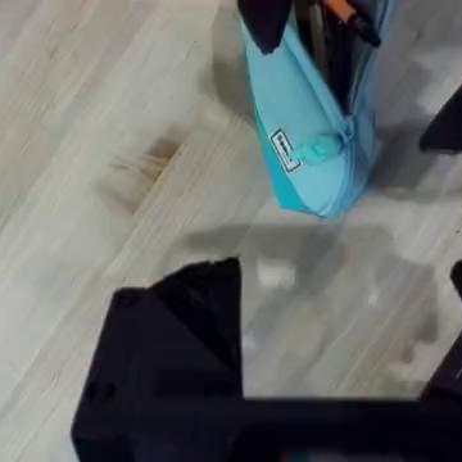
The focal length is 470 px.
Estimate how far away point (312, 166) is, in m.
0.345
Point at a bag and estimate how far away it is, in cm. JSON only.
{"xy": [317, 136], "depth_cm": 32.5}
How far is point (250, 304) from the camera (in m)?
0.401
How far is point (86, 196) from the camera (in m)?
0.415
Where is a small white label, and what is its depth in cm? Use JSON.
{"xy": [280, 141], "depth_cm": 36.0}
